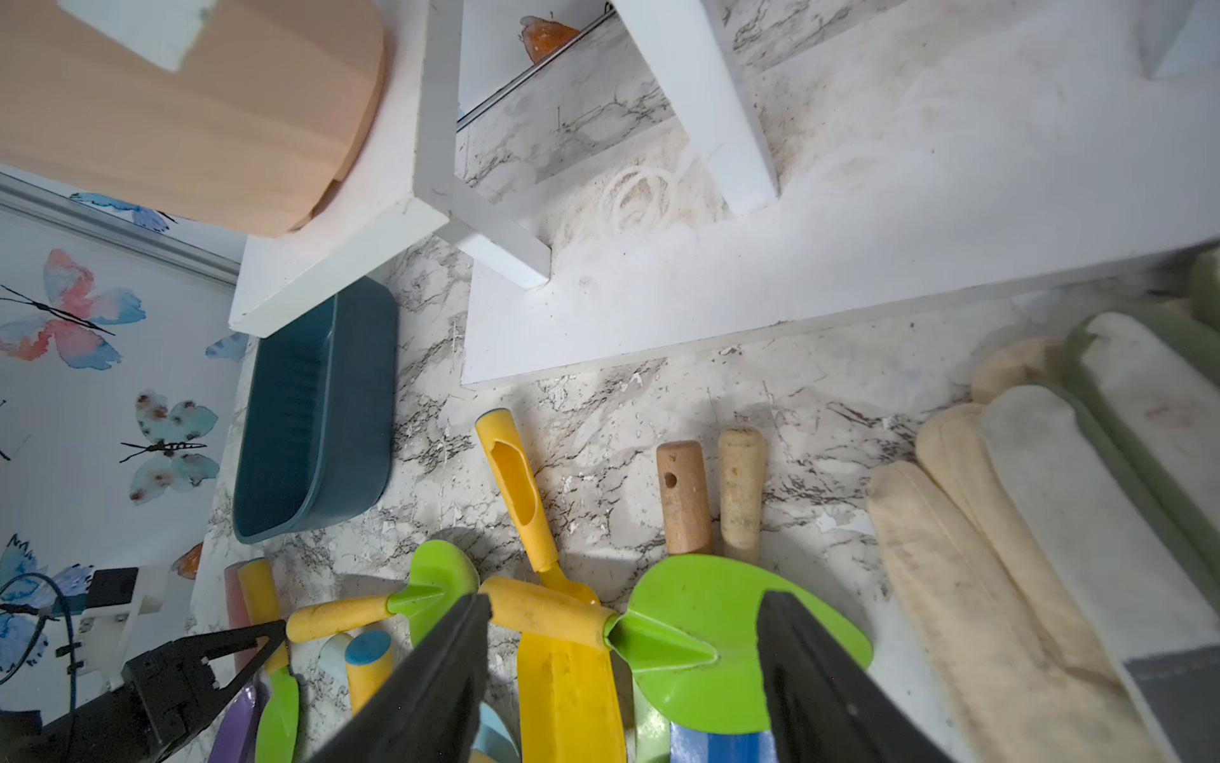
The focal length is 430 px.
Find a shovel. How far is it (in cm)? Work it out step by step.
Pixel: (684, 637)
Edge pixels: (640, 689), (713, 557)
Size in pixels = sqrt((713 - 640)**2 + (689 - 557)**2) = 151 px
Real size ~ 6.8 cm
Distance from the camera = focal length * real size / size in pixels = 430 * 6.8 / 151 = 19.4 cm
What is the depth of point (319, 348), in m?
0.489
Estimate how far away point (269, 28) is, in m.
0.133
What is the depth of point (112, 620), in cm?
33.3
